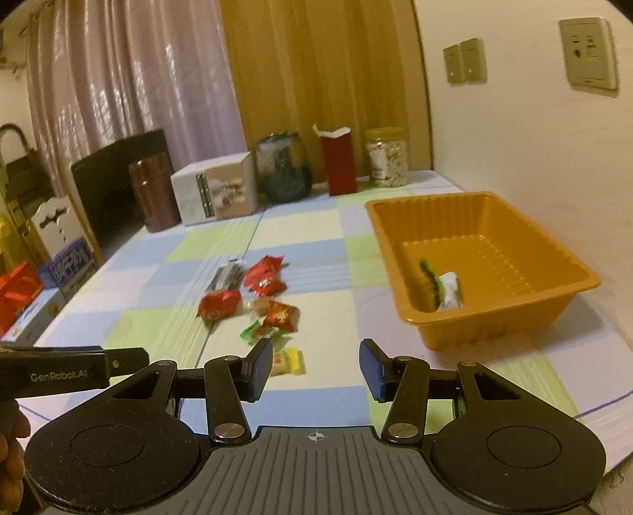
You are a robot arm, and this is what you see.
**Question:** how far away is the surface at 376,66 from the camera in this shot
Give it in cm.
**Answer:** about 62.3 centimeters

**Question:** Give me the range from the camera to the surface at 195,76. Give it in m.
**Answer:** about 1.276 meters

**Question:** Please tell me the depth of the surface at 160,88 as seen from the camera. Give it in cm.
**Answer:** about 129.4 centimeters

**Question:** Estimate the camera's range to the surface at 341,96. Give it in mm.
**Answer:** about 669 millimeters

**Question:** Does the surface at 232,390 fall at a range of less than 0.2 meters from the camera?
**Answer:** yes

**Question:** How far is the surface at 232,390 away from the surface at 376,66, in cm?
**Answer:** about 81.1 centimeters

